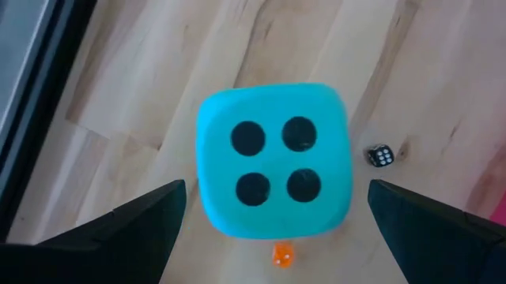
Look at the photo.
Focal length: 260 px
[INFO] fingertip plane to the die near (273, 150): 22 mm
